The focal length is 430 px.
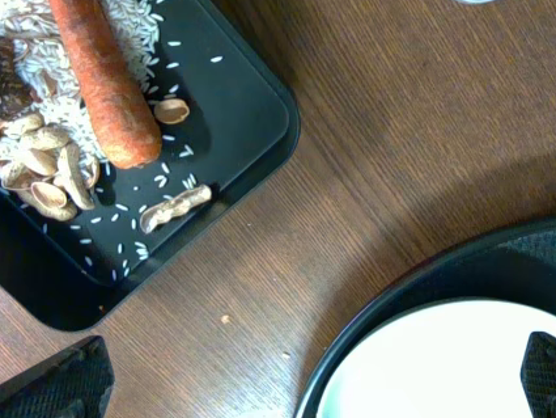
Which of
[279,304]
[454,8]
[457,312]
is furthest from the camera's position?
[279,304]

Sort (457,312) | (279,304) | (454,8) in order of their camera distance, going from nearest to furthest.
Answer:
(454,8) < (457,312) < (279,304)

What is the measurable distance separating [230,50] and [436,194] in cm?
14.1

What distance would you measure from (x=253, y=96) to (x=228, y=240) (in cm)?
8.8

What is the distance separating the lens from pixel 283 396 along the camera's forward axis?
0.289m

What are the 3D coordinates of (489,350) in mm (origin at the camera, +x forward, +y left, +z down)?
(253, -132, 88)

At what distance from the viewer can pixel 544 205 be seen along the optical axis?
233 millimetres

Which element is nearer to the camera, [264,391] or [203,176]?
[203,176]

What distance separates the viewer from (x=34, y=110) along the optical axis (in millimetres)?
239

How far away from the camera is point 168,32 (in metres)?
0.234

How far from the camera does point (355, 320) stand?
0.821 feet

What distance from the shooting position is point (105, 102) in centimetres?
22.6

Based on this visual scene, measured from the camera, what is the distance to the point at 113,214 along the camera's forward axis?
0.881 ft

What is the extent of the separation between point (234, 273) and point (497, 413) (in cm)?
19.4

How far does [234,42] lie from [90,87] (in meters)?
0.077

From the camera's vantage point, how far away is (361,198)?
24.7 cm

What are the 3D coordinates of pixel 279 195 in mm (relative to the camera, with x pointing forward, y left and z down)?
(253, -1, -8)

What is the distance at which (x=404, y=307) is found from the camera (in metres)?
0.251

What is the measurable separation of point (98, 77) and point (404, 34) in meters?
0.161

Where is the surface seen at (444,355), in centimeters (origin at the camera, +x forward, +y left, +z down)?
(25.7, -10.4, 9.2)

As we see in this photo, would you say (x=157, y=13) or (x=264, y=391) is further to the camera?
(x=264, y=391)

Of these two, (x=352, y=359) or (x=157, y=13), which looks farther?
(x=352, y=359)

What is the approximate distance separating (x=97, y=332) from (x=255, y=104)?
0.609ft
